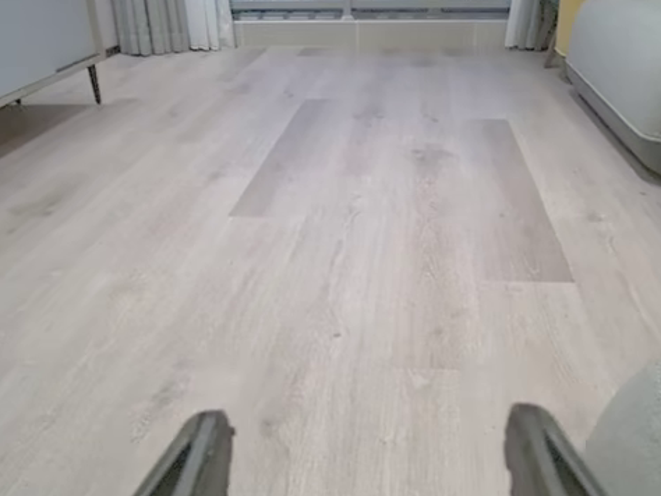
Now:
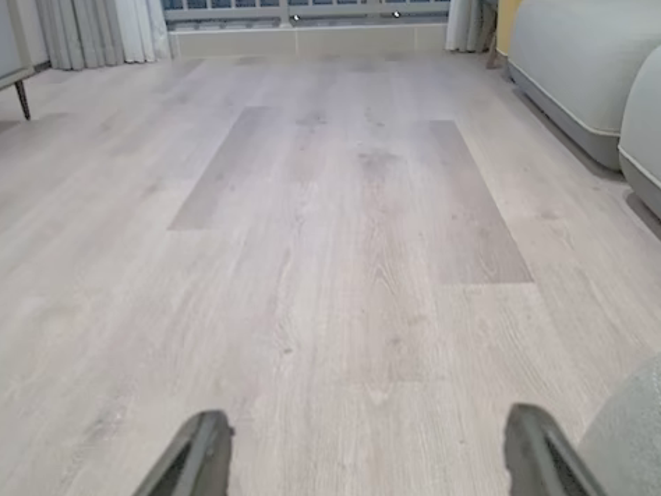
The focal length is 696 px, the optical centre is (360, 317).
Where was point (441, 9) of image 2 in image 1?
[502, 5]
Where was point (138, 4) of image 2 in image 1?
out of view
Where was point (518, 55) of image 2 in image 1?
[575, 56]
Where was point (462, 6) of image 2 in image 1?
[523, 4]
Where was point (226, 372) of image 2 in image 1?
[280, 352]
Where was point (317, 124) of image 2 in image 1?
[372, 118]
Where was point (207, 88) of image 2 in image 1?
[267, 78]
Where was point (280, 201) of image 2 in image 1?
[335, 192]
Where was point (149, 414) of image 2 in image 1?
[210, 384]
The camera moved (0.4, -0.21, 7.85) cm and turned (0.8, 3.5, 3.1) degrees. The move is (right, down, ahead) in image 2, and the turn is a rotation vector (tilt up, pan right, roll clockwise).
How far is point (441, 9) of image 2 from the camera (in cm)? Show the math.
In image 1: (502, 5)
Lens distortion: small
Without the rotation = (502, 5) rotated by (-0.8, -3.5, -3.1) degrees = (441, 14)
Parallax in y = 14 − 9 = 5 px, too small to triangulate
Depth ≈ 372.7 cm
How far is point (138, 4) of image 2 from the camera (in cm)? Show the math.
In image 1: out of view, so can't triangulate
Depth ≈ 333.2 cm
